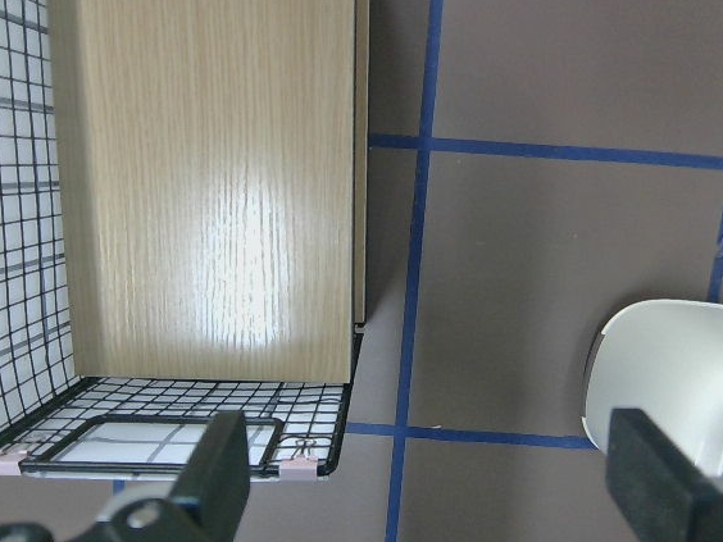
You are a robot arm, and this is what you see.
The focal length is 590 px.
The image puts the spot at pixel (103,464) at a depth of 33.2 cm.
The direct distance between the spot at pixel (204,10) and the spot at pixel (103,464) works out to 28.4 cm.
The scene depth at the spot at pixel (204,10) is 38.7 cm.
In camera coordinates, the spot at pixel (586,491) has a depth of 49.2 cm.
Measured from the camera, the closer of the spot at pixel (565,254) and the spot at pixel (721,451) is the spot at pixel (721,451).
